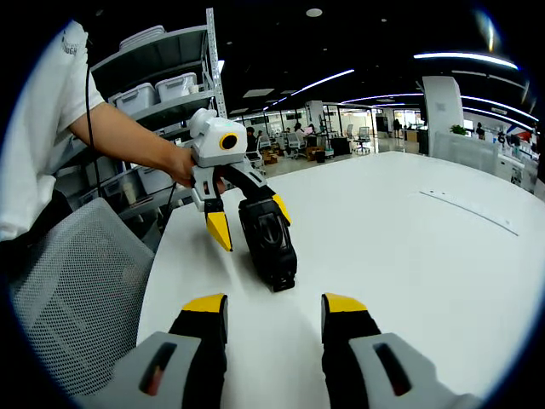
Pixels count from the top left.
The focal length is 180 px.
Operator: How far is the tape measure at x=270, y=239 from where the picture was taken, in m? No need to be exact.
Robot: 0.18 meters
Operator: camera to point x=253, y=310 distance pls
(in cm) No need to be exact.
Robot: 16 centimeters
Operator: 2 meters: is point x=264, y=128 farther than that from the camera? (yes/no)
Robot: yes
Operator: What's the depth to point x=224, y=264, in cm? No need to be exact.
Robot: 24 centimeters
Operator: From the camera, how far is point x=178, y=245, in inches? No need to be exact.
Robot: 12 inches
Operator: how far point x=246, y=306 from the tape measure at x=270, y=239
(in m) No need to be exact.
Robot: 0.07 meters
